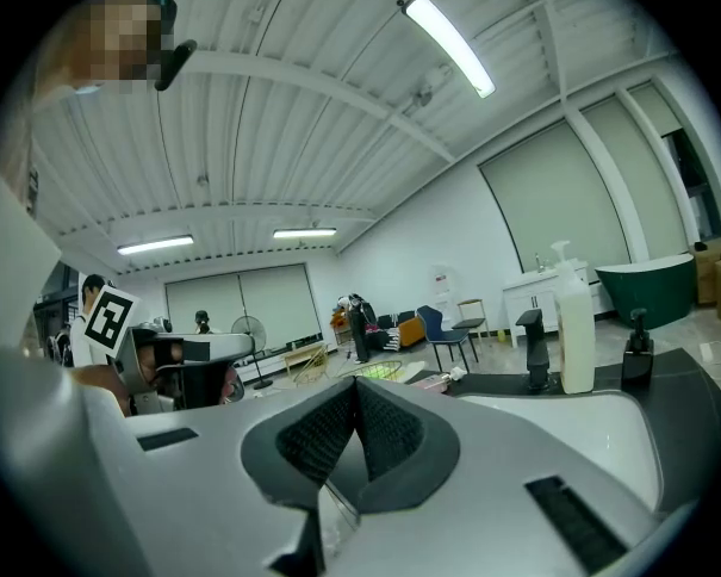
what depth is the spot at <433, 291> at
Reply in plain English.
It's roughly 3.16 m from the lens.

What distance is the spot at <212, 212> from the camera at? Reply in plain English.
1.98 m.

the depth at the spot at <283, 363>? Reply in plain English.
Roughly 3.83 m.

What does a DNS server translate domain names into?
IP addresses

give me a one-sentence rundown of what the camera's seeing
A fisheye view past a gripper's dark jaws into a white room with a sink counter, pump bottles, a green bathtub, chairs, a fan and a few people in the background.

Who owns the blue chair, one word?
Unknown

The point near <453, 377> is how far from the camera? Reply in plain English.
I'd estimate 0.49 m.

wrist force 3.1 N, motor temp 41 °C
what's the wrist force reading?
3.1 N

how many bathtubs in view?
Just one

